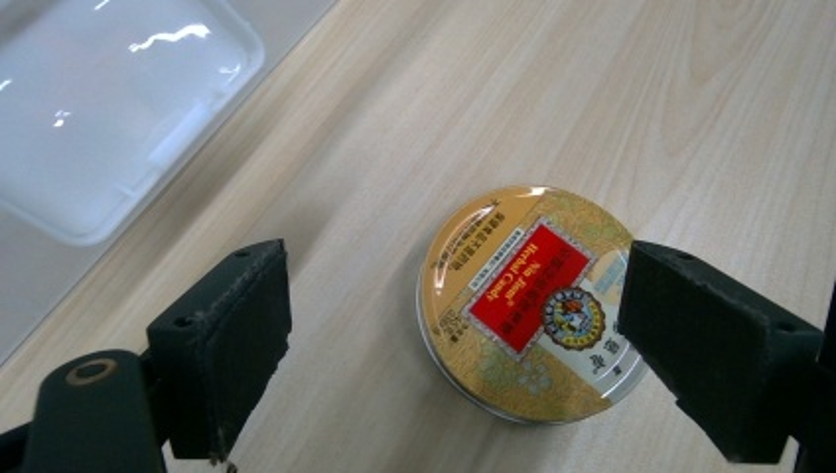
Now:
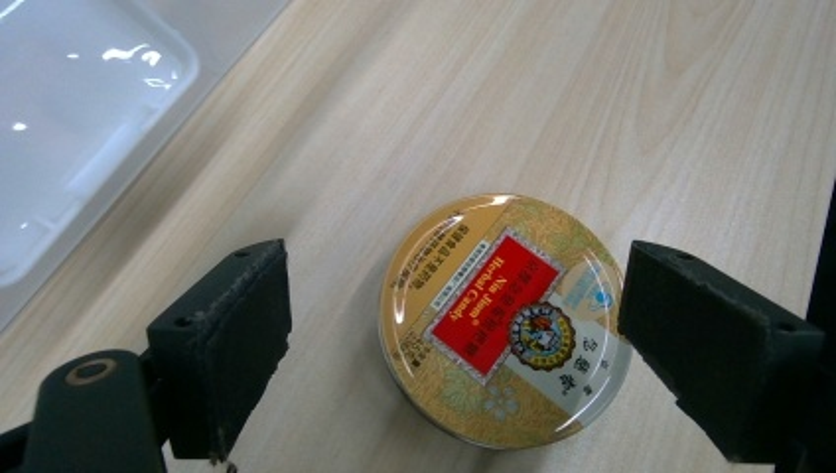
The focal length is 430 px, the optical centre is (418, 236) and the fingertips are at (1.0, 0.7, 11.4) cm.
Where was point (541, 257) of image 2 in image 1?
[573, 245]
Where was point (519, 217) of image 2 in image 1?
[552, 208]
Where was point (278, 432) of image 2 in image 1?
[317, 405]
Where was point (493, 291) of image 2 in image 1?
[527, 275]
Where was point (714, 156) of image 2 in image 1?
[738, 161]
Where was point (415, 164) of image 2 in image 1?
[449, 159]
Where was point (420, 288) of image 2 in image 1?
[459, 270]
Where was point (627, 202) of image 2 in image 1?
[653, 200]
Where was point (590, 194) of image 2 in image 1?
[616, 192]
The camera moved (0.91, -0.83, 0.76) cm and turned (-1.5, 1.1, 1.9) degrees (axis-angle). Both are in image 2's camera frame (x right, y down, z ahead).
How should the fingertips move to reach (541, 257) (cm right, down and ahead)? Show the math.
In image 1: (573, 245)
Lens distortion: small
Without the rotation = (573, 245) rotated by (1.5, -1.1, -1.9) degrees = (564, 229)
Shift in y = 229 − 257 = -28 px
Pixels from centre = 229 − 236 = -7 px
Depth = (focal length × move down − pixels from centre × move ahead) ÷ shift = (430 × (-0.83) − (-7) × 0.76) ÷ (-28) = (-356.9 − (-5.32)) ÷ (-28) = -351.58 ÷ (-28) = 12.6 cm
Right of the camera = (x − centre x) × depth ÷ focal length = (541 − 418) × 12.6 ÷ 430 = 3.6 cm
Down from the camera = (y − centre y) × depth ÷ focal length = (257 − 236) × 12.6 ÷ 430 = 0.6 cm
From the fingertips = (right, down, depth) − fingertips = (3.6, 0.6, 12.6) − (1.0, 0.7, 11.4) = (2.6, -0.1, 1.2) cm
Between the fingers? maybe
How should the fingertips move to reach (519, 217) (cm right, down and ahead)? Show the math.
In image 1: (552, 208)
Lens distortion: small
Without the rotation = (552, 208) rotated by (1.5, -1.1, -1.9) degrees = (542, 193)
Shift in y = 193 − 217 = -24 px
Pixels from centre = 193 − 236 = -43 px
Depth = (focal length × move down − pixels from centre × move ahead) ÷ shift = (430 × (-0.83) − (-43) × 0.76) ÷ (-24) = (-356.9 − (-32.68)) ÷ (-24) = -324.22 ÷ (-24) = 13.5 cm
Right of the camera = (x − centre x) × depth ÷ focal length = (519 − 418) × 13.5 ÷ 430 = 3.2 cm
Down from the camera = (y − centre y) × depth ÷ focal length = (217 − 236) × 13.5 ÷ 430 = -0.6 cm
From the fingertips = (right, down, depth) − fingertips = (3.2, -0.6, 13.5) − (1.0, 0.7, 11.4) = (2.2, -1.3, 2.1) cm
Between the fingers? no
